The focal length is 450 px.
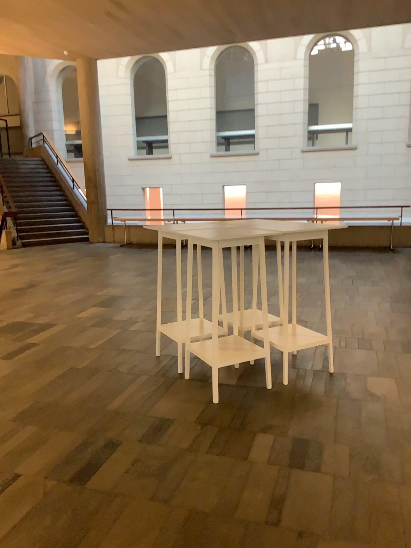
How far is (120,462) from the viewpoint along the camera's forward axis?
8.25 feet

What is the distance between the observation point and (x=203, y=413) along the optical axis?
121 inches

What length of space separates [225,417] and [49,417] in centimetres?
117

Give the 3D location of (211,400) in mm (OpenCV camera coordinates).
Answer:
(51, 925, 3178)

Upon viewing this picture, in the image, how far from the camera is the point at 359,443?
2645mm

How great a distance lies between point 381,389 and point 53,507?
7.59 feet

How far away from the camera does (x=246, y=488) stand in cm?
228

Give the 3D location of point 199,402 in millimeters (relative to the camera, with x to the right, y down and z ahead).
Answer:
(-39, 955, 3230)

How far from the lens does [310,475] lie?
237 cm

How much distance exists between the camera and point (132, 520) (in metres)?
2.08

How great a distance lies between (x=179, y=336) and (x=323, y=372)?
46.5 inches

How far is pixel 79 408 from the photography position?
3.13 meters

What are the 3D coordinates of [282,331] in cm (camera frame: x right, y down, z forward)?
(62, 51, 365)

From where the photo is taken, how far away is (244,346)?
3457mm

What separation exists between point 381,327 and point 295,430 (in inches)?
85.3

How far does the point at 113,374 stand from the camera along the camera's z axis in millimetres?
3688

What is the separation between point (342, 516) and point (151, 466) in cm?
100
